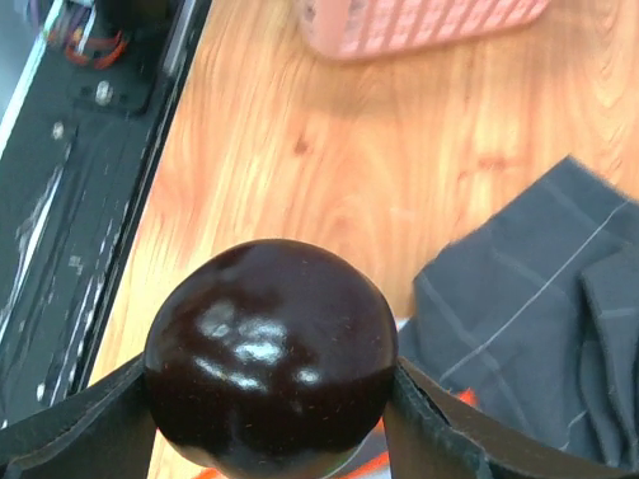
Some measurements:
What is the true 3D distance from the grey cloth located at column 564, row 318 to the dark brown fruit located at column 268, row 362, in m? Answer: 0.32 m
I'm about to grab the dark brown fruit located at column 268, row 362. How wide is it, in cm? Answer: 6 cm
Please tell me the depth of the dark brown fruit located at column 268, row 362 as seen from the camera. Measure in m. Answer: 0.11 m
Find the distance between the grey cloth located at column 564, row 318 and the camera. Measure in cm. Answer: 36 cm
